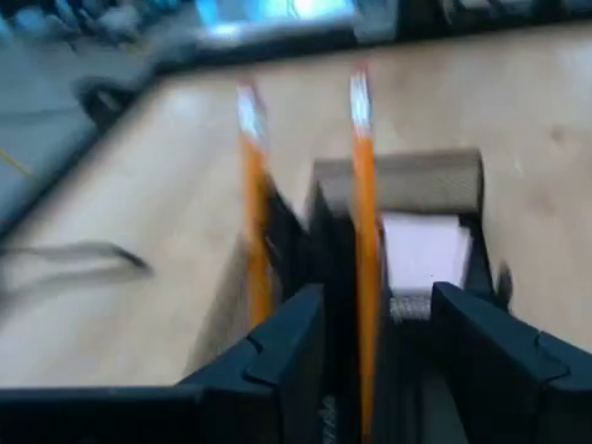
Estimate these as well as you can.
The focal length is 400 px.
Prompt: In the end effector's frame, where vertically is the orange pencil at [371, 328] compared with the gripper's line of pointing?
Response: Moving 0.022 m down aligns it.

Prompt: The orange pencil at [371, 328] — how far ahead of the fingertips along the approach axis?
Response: The orange pencil at [371, 328] is 0.017 m ahead.

